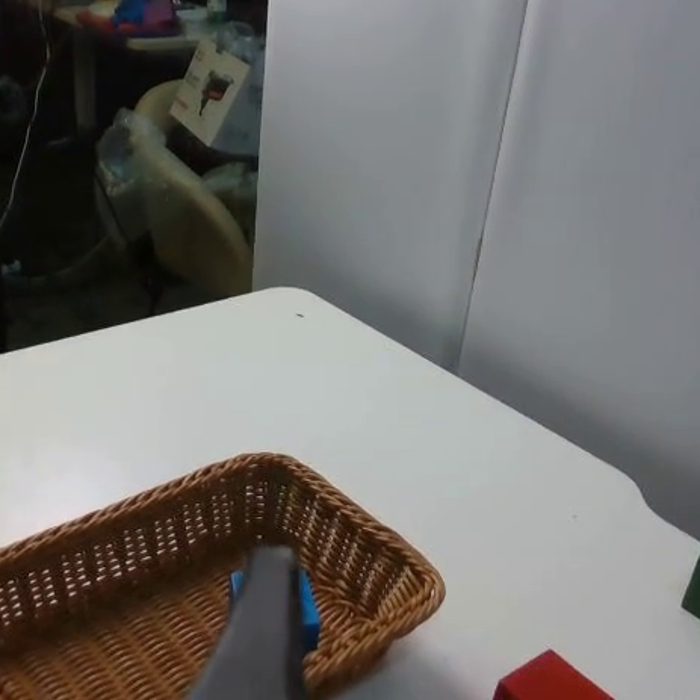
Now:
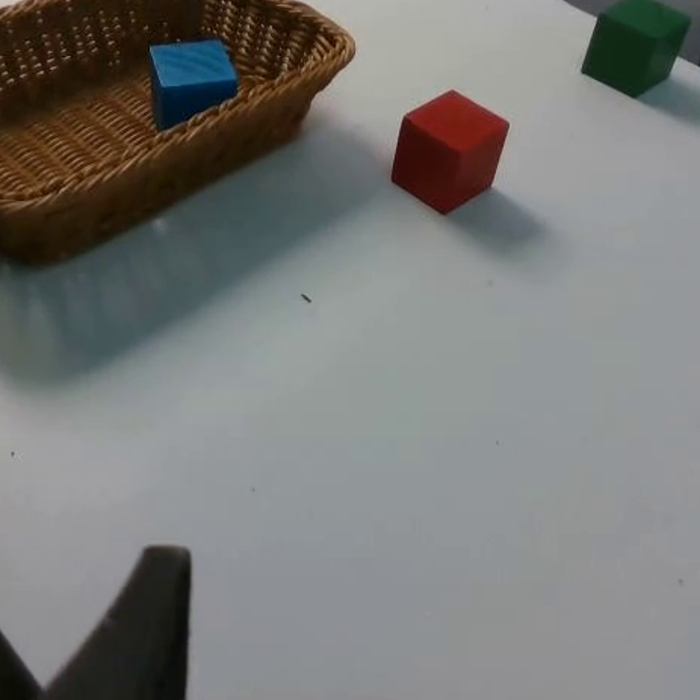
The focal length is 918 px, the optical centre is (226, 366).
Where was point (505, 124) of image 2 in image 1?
[610, 699]
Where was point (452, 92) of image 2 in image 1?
[550, 653]
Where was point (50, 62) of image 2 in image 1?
[129, 563]
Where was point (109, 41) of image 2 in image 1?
[190, 539]
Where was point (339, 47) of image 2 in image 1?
[428, 589]
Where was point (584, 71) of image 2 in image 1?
[685, 607]
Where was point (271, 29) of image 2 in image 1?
[355, 547]
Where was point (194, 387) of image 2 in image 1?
out of view
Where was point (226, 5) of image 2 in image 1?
[310, 512]
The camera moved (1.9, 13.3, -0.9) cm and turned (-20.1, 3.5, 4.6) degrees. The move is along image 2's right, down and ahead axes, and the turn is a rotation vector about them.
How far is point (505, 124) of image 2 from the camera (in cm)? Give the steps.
In image 1: (610, 699)
Lens distortion: small
Without the rotation = (610, 699) rotated by (20.1, -3.5, -4.6) degrees = (538, 333)
Shift in y = 333 - 124 = 209 px
Pixels from centre = 333 - 366 = -33 px
Depth = (focal length * move down - pixels from centre * move ahead) / shift = (918 * 13.3 - (-33) * (-0.9)) / 209 = (12209.4 - 29.7) / 209 = 12179.7 / 209 = 58.3 cm
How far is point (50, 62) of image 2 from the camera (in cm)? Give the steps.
In image 1: (129, 563)
Lens distortion: small
Without the rotation = (129, 563) rotated by (20.1, -3.5, -4.6) degrees = (76, 247)
Shift in y = 247 - 62 = 185 px
Pixels from centre = 247 - 366 = -119 px
Depth = (focal length * move down - pixels from centre * move ahead) / shift = (918 * 13.3 - (-119) * (-0.9)) / 185 = (12209.4 - 107.1) / 185 = 12102.3 / 185 = 65.4 cm
